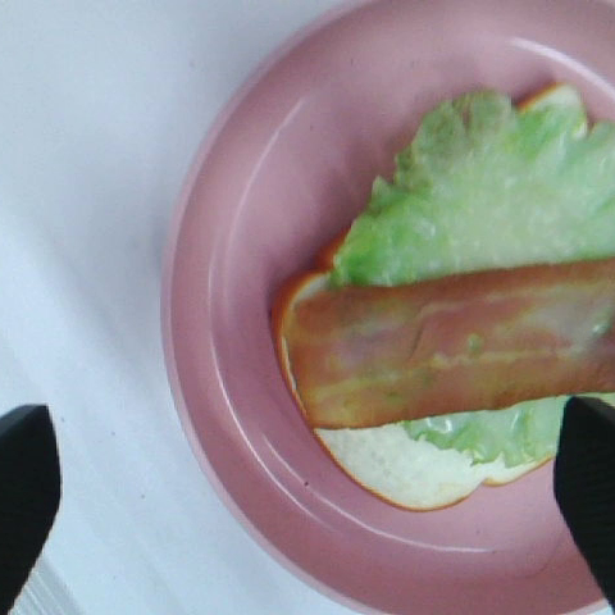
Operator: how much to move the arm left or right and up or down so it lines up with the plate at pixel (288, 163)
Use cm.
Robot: left 0.5 cm, up 3.2 cm
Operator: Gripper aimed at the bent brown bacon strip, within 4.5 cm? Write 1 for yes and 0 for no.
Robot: 0
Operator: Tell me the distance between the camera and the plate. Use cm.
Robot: 21.9 cm
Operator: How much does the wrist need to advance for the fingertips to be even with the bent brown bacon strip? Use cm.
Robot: 7.5 cm
